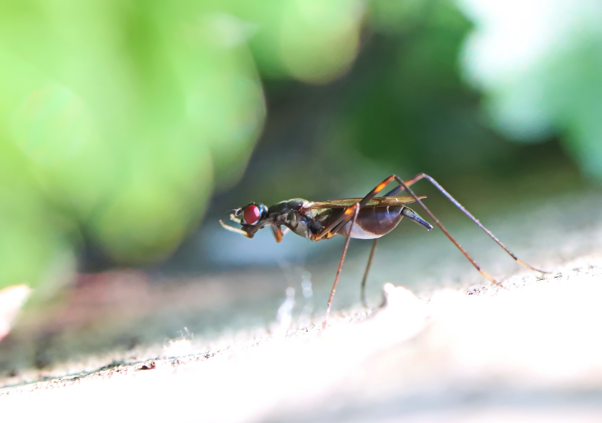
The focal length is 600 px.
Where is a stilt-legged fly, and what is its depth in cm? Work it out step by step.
Location: (352, 221)
Opposite edges: (220, 221), (545, 272)
Span in pixels = sqrt((545 - 220)^2 + (272 - 221)^2) = 329 px
Physical span: about 1.3 cm
Depth = focal length * physical span / span in pixels = 600 * 1.3 / 329 = 2.4 cm
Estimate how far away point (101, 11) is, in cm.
2.5
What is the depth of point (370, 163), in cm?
3.1
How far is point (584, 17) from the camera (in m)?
0.026
